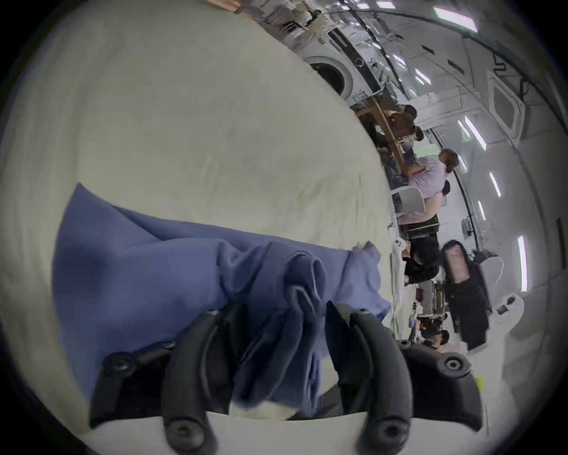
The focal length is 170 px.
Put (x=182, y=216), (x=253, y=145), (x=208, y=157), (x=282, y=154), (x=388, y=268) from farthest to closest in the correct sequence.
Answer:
(x=388, y=268) > (x=282, y=154) > (x=253, y=145) > (x=208, y=157) > (x=182, y=216)

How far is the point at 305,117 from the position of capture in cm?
29.8

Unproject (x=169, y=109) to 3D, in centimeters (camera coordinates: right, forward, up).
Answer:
(-10.7, 10.8, 11.2)

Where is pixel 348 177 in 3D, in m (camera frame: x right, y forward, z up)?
(0.157, 0.379, 0.123)

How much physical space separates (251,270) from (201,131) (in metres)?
0.136

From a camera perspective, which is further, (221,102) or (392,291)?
(392,291)

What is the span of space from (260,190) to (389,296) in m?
0.566

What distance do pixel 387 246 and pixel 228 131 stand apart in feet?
1.995

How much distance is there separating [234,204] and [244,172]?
3.8 cm

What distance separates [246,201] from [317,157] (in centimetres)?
18.6

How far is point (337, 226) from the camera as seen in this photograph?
0.917 feet

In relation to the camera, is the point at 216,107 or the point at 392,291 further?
the point at 392,291

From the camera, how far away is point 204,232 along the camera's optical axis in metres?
0.121

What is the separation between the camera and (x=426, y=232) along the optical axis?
4.198 m

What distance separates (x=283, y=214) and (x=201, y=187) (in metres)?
0.094

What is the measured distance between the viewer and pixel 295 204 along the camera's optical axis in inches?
8.16

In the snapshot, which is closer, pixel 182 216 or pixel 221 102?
pixel 182 216

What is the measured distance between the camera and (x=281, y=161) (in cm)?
20.7

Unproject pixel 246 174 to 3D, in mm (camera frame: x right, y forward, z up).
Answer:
(-38, 162, 55)

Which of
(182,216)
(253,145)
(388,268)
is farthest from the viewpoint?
(388,268)

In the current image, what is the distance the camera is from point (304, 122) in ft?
0.935

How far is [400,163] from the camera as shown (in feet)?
4.580

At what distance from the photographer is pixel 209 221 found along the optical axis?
126 millimetres
